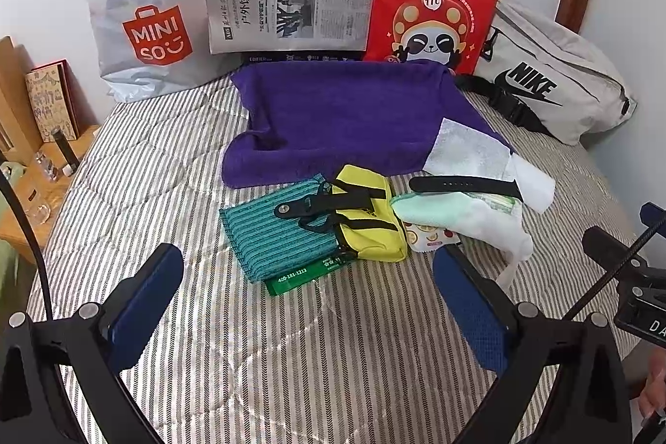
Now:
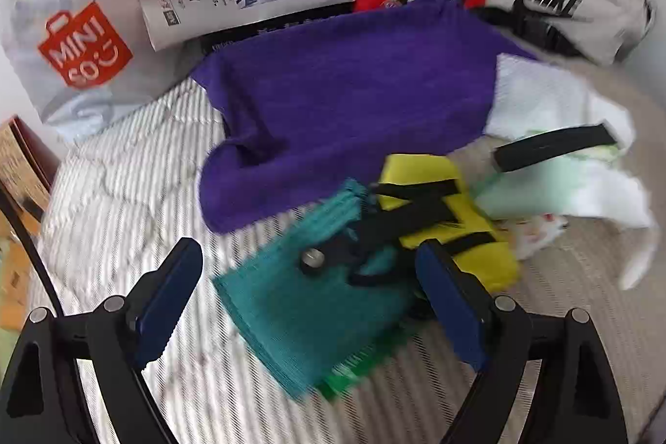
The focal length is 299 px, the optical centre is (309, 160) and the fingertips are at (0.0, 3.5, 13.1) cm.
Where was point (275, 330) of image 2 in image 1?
[251, 243]
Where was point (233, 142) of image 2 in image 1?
[253, 133]
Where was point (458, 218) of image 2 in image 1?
[375, 210]
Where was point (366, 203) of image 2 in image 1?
[322, 188]
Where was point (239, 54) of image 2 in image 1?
[269, 72]
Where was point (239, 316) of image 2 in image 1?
[231, 232]
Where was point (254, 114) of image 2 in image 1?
[269, 117]
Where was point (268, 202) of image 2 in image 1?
[265, 175]
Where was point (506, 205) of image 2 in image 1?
[413, 214]
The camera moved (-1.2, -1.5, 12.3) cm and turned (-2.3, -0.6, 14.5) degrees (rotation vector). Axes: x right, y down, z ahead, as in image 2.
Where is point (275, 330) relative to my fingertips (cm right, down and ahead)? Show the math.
In image 1: (251, 243)
Lens distortion: too large to triangulate
Depth ≈ 13.9 cm
Right of the camera ≈ -1.8 cm
Down from the camera ≈ 8.9 cm
Offset = (right, down, depth) − fingertips = (-1.8, 8.9, 13.9) − (0.0, 3.5, 13.1) = (-1.8, 5.4, 0.8) cm
Would closing now pinch that exact spot? no
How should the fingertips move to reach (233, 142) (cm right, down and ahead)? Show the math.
In image 1: (253, 133)
Lens distortion: small
With the camera's turn undone = (253, 133) rotated by (2.3, 0.6, -14.5) degrees = (250, 136)
Parallax in x = 250 − 233 = 17 px
Pixels from centre = 250 − 309 = -59 px
Depth = (focal length × move right − pixels from centre × move ahead) ÷ parallax = (299 × (-1.2) − (-59) × 12.3) ÷ 17 = (-358.8 − (-725.7)) ÷ 17 = 366.9 ÷ 17 = 21.6 cm
Right of the camera = (x − centre x) × depth ÷ focal length = (233 − 309) × 21.6 ÷ 299 = -5.5 cm
Down from the camera = (y − centre y) × depth ÷ focal length = (142 − 160) × 21.6 ÷ 299 = -1.3 cm
Offset = (right, down, depth) − fingertips = (-5.5, -1.3, 21.6) − (0.0, 3.5, 13.1) = (-5.5, -4.8, 8.5) cm
Would closing now pinch that exact spot? no
